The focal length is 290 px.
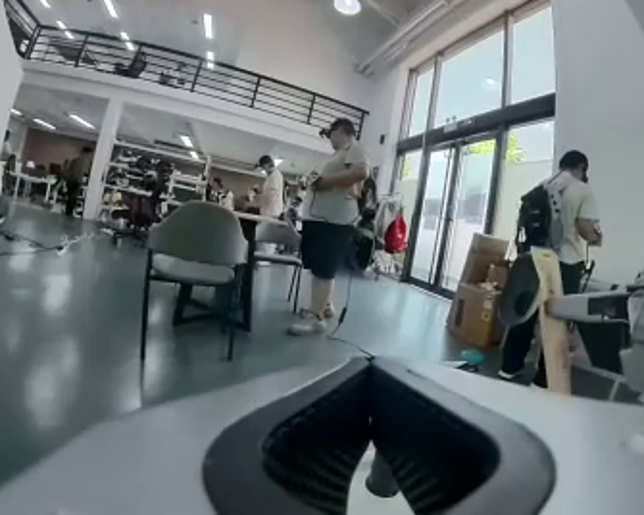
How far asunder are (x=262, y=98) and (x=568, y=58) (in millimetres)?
5596

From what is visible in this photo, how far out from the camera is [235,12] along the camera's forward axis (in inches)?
198.38

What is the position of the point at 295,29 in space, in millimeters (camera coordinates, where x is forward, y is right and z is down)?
(5499, -779, -5176)

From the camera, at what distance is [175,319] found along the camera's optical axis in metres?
1.738

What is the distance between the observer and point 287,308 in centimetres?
255.7

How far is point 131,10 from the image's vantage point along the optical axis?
4999 mm

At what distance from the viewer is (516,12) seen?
2.778 m

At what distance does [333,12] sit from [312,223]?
6.610 metres

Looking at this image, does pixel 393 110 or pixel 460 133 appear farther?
pixel 393 110

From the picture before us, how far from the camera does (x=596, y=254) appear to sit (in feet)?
6.012

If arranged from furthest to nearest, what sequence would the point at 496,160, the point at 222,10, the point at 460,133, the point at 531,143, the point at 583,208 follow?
the point at 222,10 > the point at 460,133 > the point at 496,160 > the point at 531,143 > the point at 583,208

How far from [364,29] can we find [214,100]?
13.607 ft

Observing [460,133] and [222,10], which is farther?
[222,10]

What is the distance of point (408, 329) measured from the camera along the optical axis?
2490 mm

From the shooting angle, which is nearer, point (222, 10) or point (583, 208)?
point (583, 208)

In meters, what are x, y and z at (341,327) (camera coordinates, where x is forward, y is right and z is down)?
(2.306, 0.145, 0.561)

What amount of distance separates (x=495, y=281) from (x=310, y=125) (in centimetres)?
498.6

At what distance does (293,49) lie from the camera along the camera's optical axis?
564.2cm

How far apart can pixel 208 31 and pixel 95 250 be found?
6095 millimetres

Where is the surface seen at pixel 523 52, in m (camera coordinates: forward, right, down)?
(2.776, 2.720, -2.776)

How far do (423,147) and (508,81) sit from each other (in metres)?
1.847

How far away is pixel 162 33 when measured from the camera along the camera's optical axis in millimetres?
5948

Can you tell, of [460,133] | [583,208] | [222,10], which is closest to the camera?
[583,208]
